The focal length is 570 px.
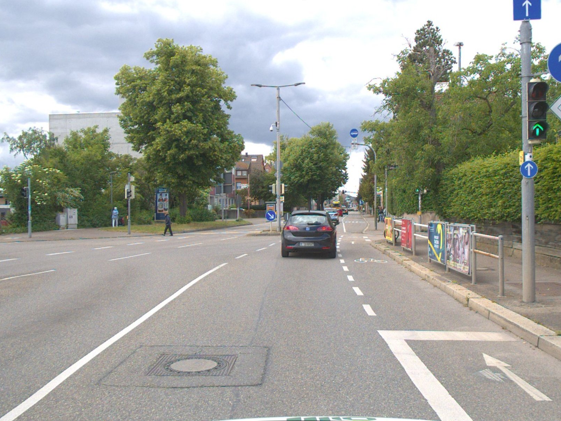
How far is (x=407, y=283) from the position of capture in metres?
11.8

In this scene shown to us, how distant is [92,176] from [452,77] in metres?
33.8

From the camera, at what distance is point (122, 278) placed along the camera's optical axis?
12425 millimetres

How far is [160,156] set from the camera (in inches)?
1939

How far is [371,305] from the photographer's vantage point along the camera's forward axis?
29.6 feet

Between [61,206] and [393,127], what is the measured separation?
91.7 feet

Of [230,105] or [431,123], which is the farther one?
[230,105]

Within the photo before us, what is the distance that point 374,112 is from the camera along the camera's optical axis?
26.4m

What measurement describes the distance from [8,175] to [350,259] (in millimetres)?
28319

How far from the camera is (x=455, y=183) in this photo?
1997cm

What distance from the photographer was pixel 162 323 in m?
7.49

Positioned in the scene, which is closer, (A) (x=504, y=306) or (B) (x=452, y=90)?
(A) (x=504, y=306)

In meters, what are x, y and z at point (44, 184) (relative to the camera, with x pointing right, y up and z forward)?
(-15.34, 1.59, 37.36)

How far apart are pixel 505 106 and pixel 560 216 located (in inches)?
329

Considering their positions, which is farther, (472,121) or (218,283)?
(472,121)

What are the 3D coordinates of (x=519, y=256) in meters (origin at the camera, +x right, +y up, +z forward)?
(6.57, -1.20, 15.35)

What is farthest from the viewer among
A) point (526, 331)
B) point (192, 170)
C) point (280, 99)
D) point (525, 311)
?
point (192, 170)

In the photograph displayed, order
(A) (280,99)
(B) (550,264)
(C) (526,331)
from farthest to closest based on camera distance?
(A) (280,99) > (B) (550,264) > (C) (526,331)

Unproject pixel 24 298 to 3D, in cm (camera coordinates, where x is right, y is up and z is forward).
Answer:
(-437, -143, 986)

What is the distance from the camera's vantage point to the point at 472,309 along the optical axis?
885cm

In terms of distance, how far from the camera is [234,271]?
13.7m

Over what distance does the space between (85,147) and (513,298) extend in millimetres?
48916

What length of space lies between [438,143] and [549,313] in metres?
16.1
